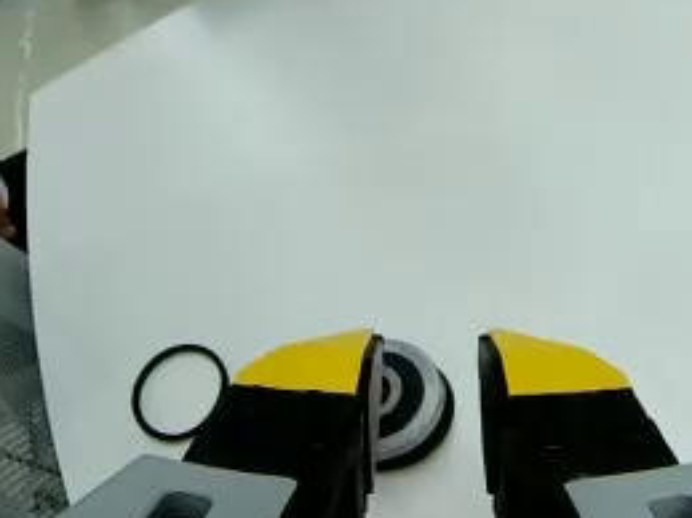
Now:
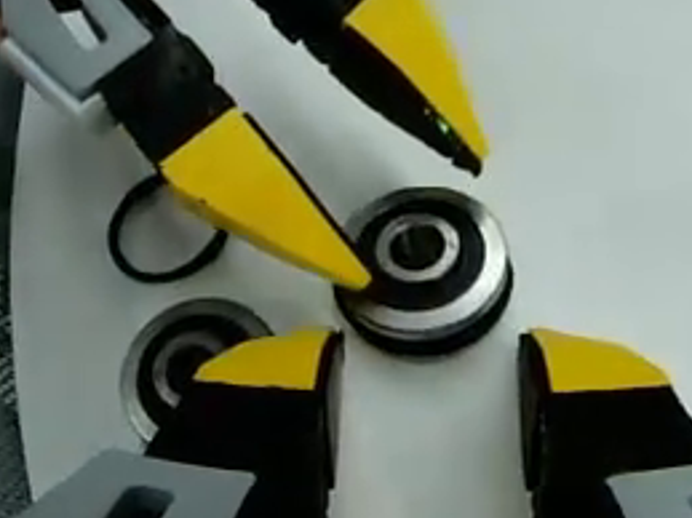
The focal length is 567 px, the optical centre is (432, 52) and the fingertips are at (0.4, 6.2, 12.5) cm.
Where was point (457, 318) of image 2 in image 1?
[409, 439]
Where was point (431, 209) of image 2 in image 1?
[385, 361]
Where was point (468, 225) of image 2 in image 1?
[410, 371]
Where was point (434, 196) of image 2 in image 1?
[382, 347]
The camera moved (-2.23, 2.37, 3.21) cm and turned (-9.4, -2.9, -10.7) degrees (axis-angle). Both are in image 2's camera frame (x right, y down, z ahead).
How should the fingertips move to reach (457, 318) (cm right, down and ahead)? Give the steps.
In image 1: (409, 439)
Lens distortion: too large to triangulate
Estimated depth ≈ 11.3 cm
Right of the camera ≈ 0.5 cm
Down from the camera ≈ 5.8 cm
From the fingertips = (right, down, depth) − fingertips = (0.5, 5.8, 11.3) − (0.4, 6.2, 12.5) = (0.1, -0.4, -1.2) cm
If I closed now, would that point be between the fingertips? yes
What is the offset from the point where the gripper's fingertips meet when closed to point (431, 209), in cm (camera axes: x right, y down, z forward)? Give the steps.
In image 1: (385, 361)
Lens distortion: too large to triangulate
Estimated depth ≈ 13.5 cm
Right of the camera = (x − centre x) × depth ÷ focal length = (431 − 432) × 13.5 ÷ 567 = 0.0 cm
Down from the camera = (y − centre y) × depth ÷ focal length = (209 − 52) × 13.5 ÷ 567 = 3.7 cm
From the fingertips = (right, down, depth) − fingertips = (0.0, 3.7, 13.5) − (0.4, 6.2, 12.5) = (-0.4, -2.5, 1.0) cm
If I closed now, would that point be between the fingertips? no
